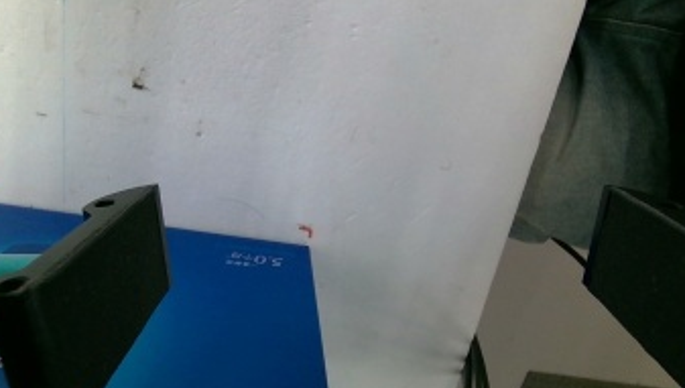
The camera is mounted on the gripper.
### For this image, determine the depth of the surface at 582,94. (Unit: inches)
The depth is 15.5 inches.

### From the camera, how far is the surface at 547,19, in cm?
Around 27.3 centimetres.

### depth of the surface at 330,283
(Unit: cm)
I'd say 31.3 centimetres.

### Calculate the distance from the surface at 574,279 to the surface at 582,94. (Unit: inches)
Looks like 35.9 inches.

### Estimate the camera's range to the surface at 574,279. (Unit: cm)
Roughly 115.5 centimetres.

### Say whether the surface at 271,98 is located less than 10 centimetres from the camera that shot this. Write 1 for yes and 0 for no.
0

